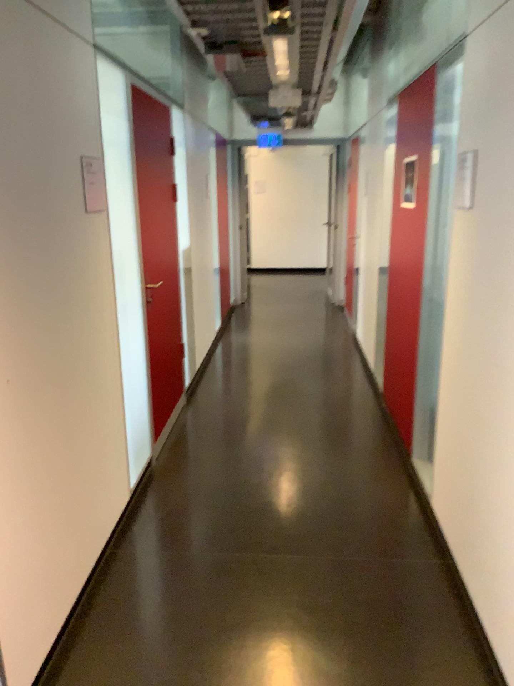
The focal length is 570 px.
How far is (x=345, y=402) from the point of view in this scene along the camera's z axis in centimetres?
428

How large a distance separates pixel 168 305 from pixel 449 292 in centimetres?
175

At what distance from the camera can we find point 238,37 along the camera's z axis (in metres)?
2.94

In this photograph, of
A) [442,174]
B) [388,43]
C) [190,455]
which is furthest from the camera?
[388,43]

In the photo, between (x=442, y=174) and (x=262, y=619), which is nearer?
(x=262, y=619)

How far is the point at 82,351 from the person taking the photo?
7.31ft

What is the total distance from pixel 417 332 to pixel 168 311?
1459 mm

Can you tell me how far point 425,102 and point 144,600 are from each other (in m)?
2.91

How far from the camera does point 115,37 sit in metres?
2.59

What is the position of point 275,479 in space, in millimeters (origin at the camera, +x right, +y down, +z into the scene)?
(111, 807, 3176)

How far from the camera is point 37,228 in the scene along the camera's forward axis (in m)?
1.82

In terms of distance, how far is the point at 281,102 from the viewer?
463 cm

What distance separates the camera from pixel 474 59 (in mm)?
1984

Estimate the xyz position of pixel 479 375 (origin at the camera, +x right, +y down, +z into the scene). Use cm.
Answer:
(82, 14, 207)

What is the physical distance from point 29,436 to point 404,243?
2629 mm

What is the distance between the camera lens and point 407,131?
359cm

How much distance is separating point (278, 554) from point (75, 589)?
0.89 meters

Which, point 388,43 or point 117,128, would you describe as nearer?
point 117,128

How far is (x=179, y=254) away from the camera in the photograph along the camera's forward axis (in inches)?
144

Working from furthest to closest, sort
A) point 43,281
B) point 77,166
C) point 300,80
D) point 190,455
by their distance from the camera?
1. point 300,80
2. point 190,455
3. point 77,166
4. point 43,281

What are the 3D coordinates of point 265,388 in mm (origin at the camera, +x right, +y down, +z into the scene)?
(74, 432, 4617)

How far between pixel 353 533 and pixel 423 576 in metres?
0.39

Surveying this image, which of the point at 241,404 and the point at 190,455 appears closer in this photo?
the point at 190,455
